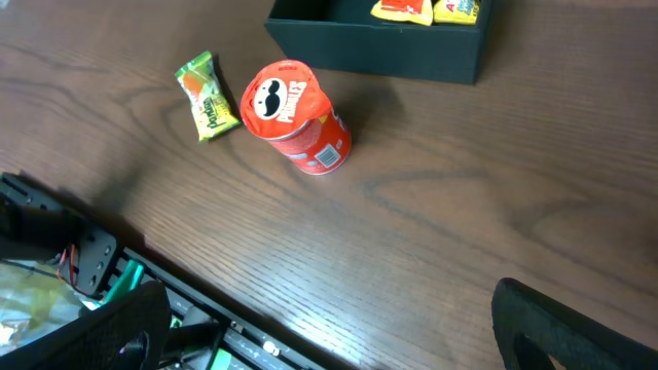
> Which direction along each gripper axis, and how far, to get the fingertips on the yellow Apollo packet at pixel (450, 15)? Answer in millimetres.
Right: 120 millimeters / up: 86 millimeters / forward: 291 millimeters
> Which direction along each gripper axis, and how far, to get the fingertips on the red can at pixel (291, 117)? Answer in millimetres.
Left: 28 millimeters / up: 9 millimeters / forward: 188 millimeters
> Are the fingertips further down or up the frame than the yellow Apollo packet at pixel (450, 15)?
Down
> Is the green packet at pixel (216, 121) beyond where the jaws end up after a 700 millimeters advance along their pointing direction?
No
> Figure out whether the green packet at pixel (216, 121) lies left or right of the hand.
Left
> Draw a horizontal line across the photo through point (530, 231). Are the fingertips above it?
No
